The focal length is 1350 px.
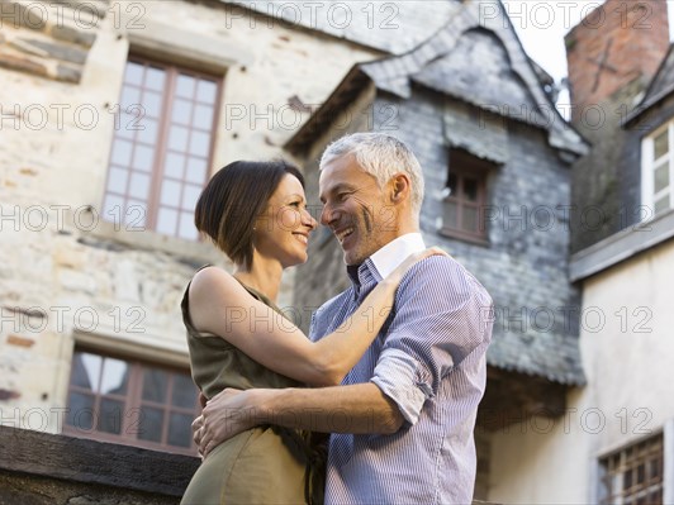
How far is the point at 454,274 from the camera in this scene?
11.1ft

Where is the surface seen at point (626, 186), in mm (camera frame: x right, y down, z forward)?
(3228, -735, 15080)

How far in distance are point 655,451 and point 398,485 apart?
966cm

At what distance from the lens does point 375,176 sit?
369cm

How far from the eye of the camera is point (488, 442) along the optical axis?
14.5m

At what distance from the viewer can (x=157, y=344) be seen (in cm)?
1295

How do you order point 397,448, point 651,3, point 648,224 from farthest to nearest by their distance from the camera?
1. point 651,3
2. point 648,224
3. point 397,448

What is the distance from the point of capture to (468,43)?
578 inches

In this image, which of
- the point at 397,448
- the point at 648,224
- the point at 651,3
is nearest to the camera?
the point at 397,448

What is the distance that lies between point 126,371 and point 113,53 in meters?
3.33

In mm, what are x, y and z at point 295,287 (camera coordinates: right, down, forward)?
(-425, 366, 13989)

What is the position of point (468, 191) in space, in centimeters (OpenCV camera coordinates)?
(139, -65, 1438)

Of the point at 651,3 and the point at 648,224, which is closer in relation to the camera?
the point at 648,224

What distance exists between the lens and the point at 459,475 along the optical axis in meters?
3.19

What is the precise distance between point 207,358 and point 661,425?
937 centimetres

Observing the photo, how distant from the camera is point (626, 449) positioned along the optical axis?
41.6ft

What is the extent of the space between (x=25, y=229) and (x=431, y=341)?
10.2 m

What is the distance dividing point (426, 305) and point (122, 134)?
10.9 meters

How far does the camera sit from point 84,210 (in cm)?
1323

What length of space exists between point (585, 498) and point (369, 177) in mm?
9835

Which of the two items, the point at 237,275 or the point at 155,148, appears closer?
the point at 237,275

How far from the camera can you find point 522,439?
555 inches

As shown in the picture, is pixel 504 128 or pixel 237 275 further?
pixel 504 128
